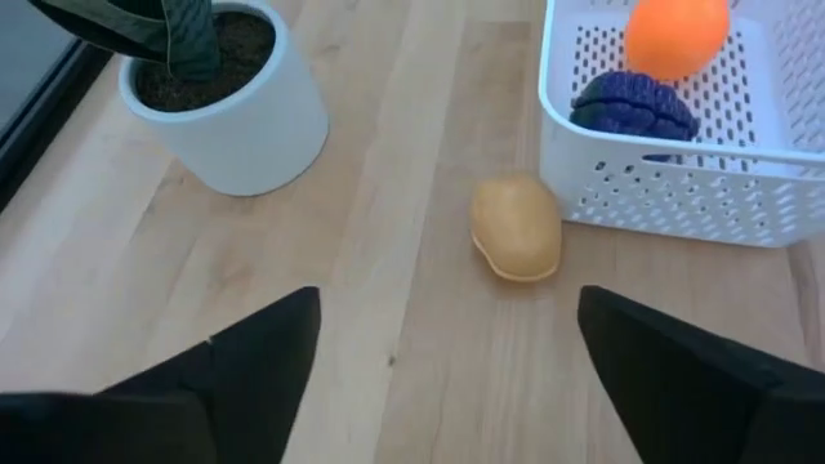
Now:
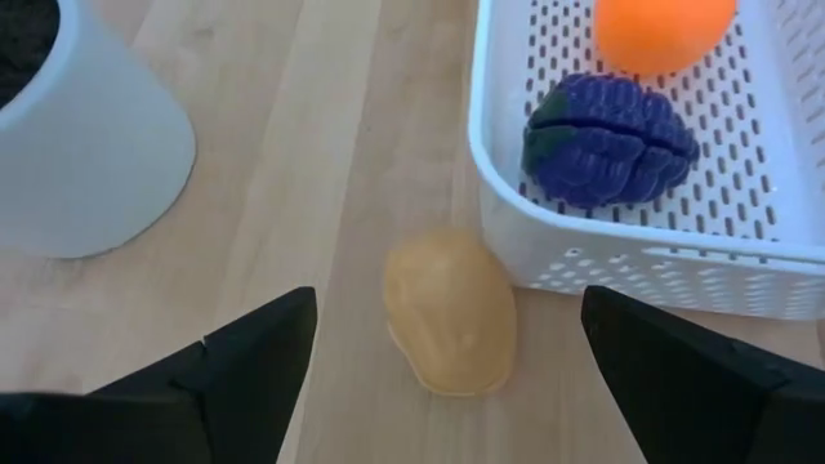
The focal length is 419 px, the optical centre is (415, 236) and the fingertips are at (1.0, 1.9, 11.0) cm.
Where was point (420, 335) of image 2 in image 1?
[496, 235]
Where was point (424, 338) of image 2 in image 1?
[498, 236]
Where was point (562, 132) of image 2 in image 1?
[597, 107]
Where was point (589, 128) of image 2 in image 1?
[616, 103]
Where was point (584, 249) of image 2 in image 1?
[610, 160]
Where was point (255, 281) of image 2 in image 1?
[374, 210]
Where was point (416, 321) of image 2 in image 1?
[492, 228]
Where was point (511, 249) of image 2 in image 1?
[560, 175]
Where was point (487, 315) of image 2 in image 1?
[542, 225]
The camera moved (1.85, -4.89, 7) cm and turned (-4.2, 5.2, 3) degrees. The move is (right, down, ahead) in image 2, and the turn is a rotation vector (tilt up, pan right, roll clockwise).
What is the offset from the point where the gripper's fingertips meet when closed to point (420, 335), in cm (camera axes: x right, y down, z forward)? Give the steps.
Same point in image 1: (496, 235)
Lens distortion: small
Without the rotation = (496, 235) rotated by (4.2, -5.2, -3) degrees = (456, 201)
Parallax in y = 201 - 335 = -134 px
Pixels from centre = 201 - 236 = -35 px
Depth = (focal length · move down - pixels from centre · move ahead) / parallax = (419 · (-4.89) - (-35) · 7) / (-134) = (-2048.91 - (-245)) / (-134) = -1803.91 / (-134) = 13.5 cm
Right of the camera = (x - centre x) · depth / focal length = (420 - 415) · 13.5 / 419 = 0.2 cm
Down from the camera = (y - centre y) · depth / focal length = (335 - 236) · 13.5 / 419 = 3.2 cm
From the fingertips = (right, down, depth) - fingertips = (0.2, 3.2, 13.5) - (1.0, 1.9, 11.0) = (-0.8, 1.3, 2.5) cm
Would closing now pinch that exact spot? no
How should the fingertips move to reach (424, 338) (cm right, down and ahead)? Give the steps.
Same point in image 1: (498, 236)
Lens distortion: small
Without the rotation = (498, 236) rotated by (4.2, -5.2, -3) degrees = (458, 202)
Parallax in y = 202 - 338 = -136 px
Pixels from centre = 202 - 236 = -34 px
Depth = (focal length · move down - pixels from centre · move ahead) / parallax = (419 · (-4.89) - (-34) · 7) / (-136) = (-2048.91 - (-238)) / (-136) = -1810.91 / (-136) = 13.3 cm
Right of the camera = (x - centre x) · depth / focal length = (424 - 415) · 13.3 / 419 = 0.3 cm
Down from the camera = (y - centre y) · depth / focal length = (338 - 236) · 13.3 / 419 = 3.2 cm
From the fingertips = (right, down, depth) - fingertips = (0.3, 3.2, 13.3) - (1.0, 1.9, 11.0) = (-0.7, 1.3, 2.3) cm
Would closing now pinch that exact spot? no
